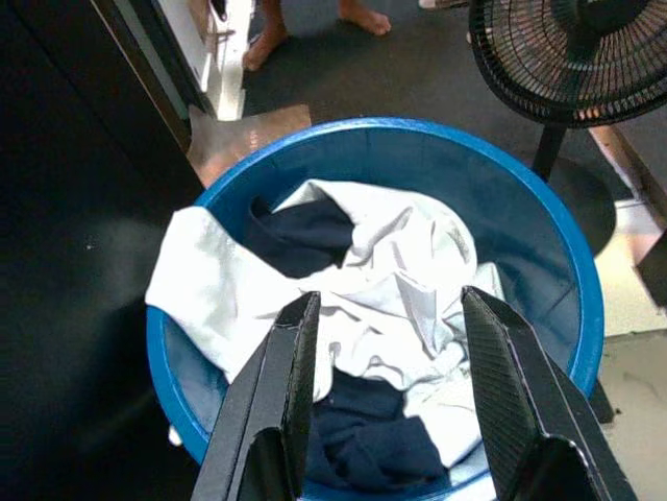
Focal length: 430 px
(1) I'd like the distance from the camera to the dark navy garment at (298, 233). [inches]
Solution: Around 15.2 inches.
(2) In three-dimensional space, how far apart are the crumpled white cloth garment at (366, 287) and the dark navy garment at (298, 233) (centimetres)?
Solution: I get 7.8 centimetres.
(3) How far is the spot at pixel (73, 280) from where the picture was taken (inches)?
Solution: Roughly 10.6 inches.
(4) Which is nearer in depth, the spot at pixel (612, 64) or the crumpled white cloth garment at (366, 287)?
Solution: Closer: the crumpled white cloth garment at (366, 287)
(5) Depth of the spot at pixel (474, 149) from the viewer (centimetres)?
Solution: The camera is 33.5 centimetres from the spot at pixel (474, 149).
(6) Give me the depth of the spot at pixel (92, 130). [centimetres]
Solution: About 32.3 centimetres.
